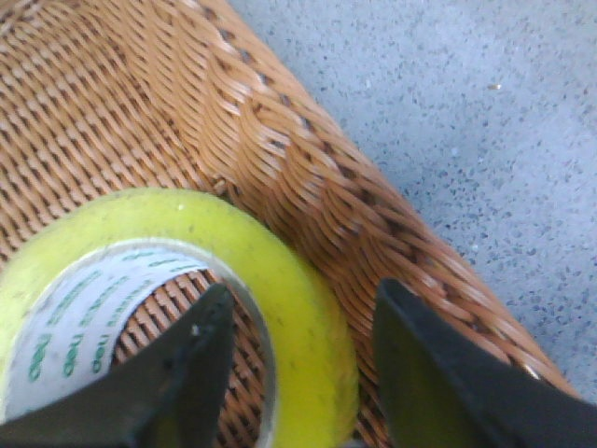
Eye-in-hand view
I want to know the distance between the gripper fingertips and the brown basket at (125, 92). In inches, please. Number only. 6.2
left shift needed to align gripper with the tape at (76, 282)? Yes
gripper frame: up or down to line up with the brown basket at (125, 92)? up
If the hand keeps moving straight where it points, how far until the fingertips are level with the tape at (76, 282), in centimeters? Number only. 2.4
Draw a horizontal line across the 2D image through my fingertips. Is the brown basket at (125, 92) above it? Yes
